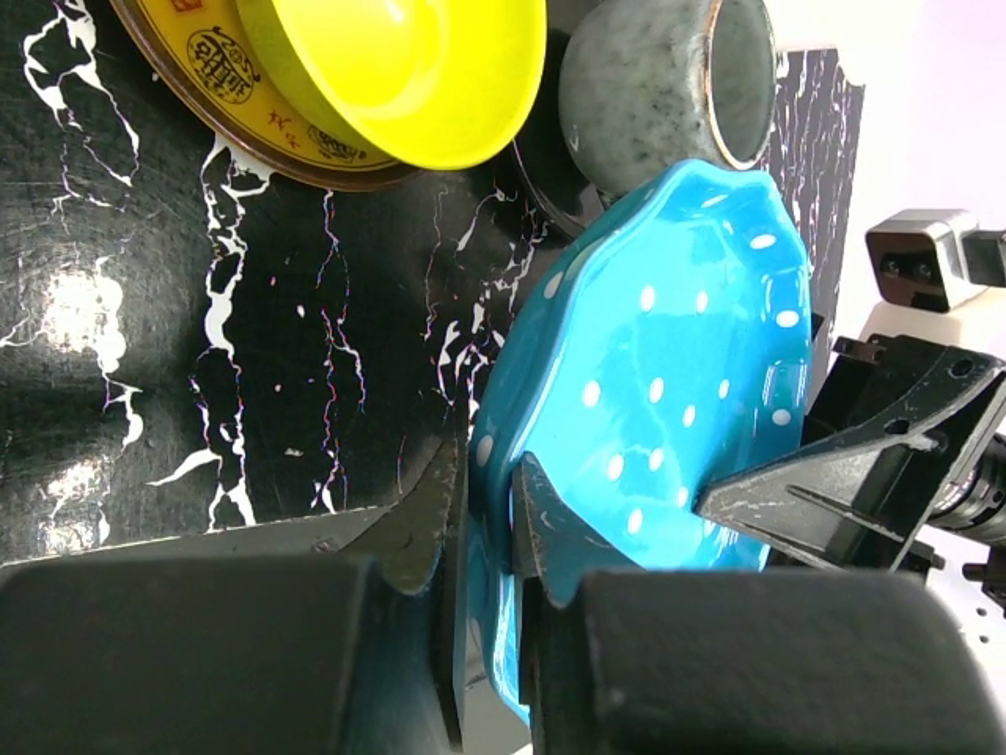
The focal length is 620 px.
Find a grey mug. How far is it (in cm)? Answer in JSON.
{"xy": [665, 79], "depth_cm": 25.3}
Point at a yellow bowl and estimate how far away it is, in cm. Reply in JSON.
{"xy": [428, 82], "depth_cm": 23.7}
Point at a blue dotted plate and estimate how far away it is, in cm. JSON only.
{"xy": [651, 376], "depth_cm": 20.1}
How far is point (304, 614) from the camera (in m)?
0.036
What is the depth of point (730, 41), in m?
0.284
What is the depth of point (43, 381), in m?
0.174
